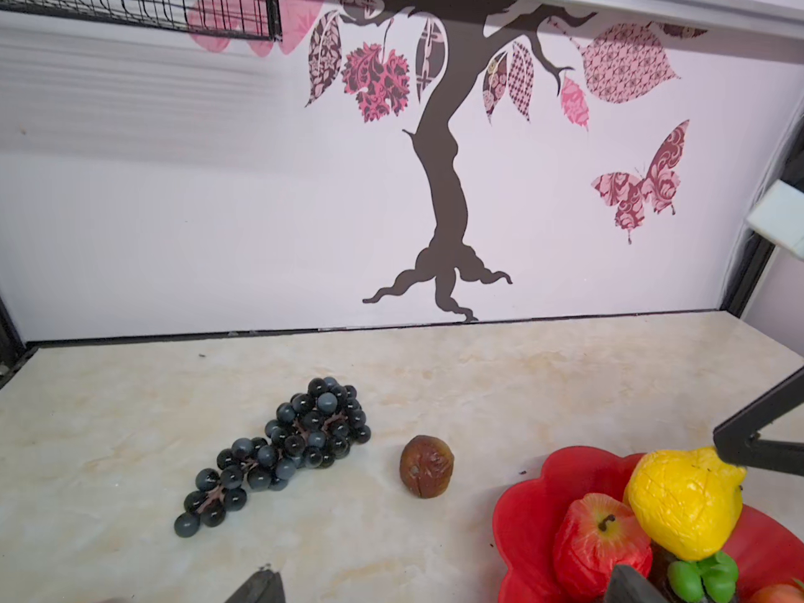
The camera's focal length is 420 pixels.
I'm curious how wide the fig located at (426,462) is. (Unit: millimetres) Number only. 46
